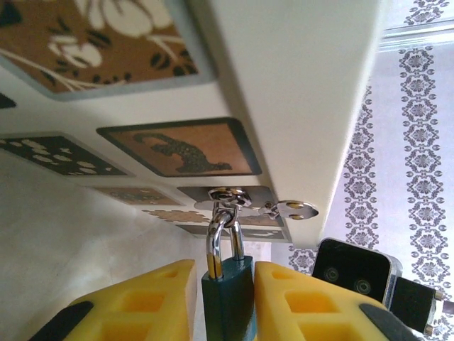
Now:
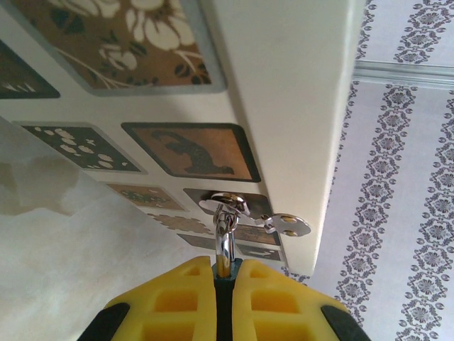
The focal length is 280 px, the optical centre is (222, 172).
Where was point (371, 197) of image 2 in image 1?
[355, 170]
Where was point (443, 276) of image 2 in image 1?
[440, 227]
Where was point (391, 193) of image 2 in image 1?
[372, 161]
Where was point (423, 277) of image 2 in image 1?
[423, 233]
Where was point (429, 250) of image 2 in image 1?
[421, 206]
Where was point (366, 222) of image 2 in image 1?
[357, 195]
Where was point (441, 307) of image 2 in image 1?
[446, 256]
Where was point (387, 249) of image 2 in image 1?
[384, 216]
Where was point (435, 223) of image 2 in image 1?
[419, 179]
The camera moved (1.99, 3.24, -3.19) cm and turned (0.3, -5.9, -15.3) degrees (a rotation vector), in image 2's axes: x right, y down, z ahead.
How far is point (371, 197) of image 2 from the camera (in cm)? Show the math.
Same point in image 1: (355, 170)
Lens distortion: small
With the camera's turn undone = (355, 170) rotated by (-0.3, 5.9, 15.3) degrees = (387, 213)
Shift in x = 387 − 371 = 16 px
Pixels from centre = 387 − 222 = 165 px
Depth = (focal length × move right − pixels from centre × move ahead) / shift = (280 × 1.99 − 165 × (-3.19)) / 16 = (557.2 − (-526.35)) / 16 = 1083.55 / 16 = 67.7 cm
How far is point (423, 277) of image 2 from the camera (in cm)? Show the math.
Same point in image 1: (423, 233)
Lens distortion: small
With the camera's turn undone = (423, 233) rotated by (-0.3, 5.9, 15.3) degrees = (444, 299)
Shift in y = 299 − 277 = 22 px
Pixels from centre = 299 − 172 = 127 px
Depth = (focal length × move down − pixels from centre × move ahead) / shift = (280 × 3.24 − 127 × (-3.19)) / 22 = (907.2 − (-405.13)) / 22 = 1312.33 / 22 = 59.7 cm
